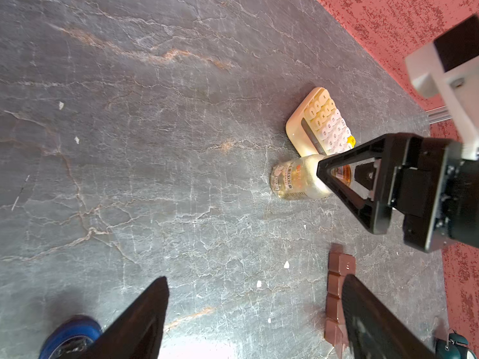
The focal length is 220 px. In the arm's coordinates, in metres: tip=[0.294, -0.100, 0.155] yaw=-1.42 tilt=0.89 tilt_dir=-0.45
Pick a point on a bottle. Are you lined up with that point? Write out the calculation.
Bottle: pixel (295, 181)
Where the gripper would land if lowered vertically: (165, 251)
Gap right in the image ≈ 0.131 m
Gap up in the image ≈ 0.069 m
Image right, in the arm's axes = (cos(yaw), sin(yaw)) = (cos(-1.42), sin(-1.42)) = (0.150, -0.989)
Image up, in the arm's axes = (-sin(yaw), cos(yaw)) = (0.989, 0.150)
Move = gap right × image right + gap up × image up = 0.131 × (0.150, -0.989) + 0.069 × (0.989, 0.150) = (0.088, -0.119) m
Goal = tip + move = (0.294, -0.100) + (0.088, -0.119) = (0.382, -0.219) m
Length of the move = √(0.088² + (-0.119)²) = 0.148 m
Lined up (within 0.02 m)? 0.148 ≥ 0.02, so no
